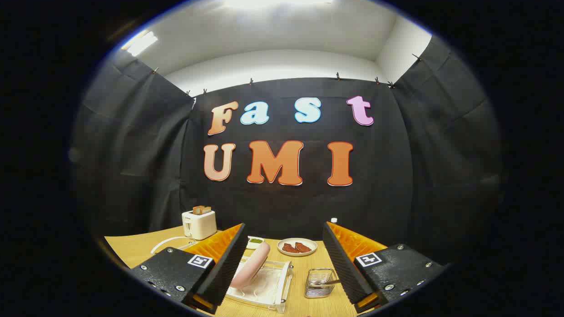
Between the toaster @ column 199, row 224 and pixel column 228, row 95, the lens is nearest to the toaster @ column 199, row 224.
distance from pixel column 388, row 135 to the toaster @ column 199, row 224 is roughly 1265 millimeters
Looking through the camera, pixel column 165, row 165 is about 874 millimeters away.
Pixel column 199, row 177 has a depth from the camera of 998 millimeters.
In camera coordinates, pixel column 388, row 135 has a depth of 808 millimeters.
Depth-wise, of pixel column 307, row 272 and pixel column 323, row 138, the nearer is pixel column 307, row 272.
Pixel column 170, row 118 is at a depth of 918 millimeters.
